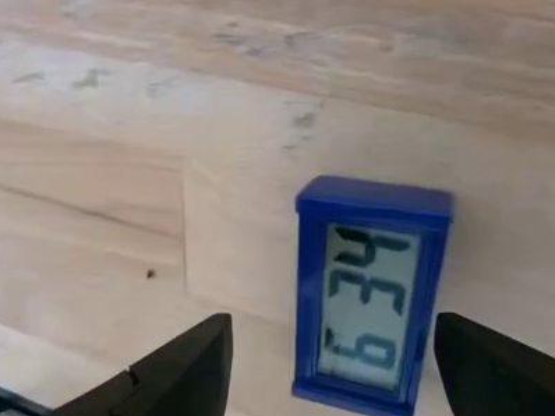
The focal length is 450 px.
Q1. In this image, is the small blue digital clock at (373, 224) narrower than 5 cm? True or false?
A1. True.

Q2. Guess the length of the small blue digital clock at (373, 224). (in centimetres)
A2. 6.0

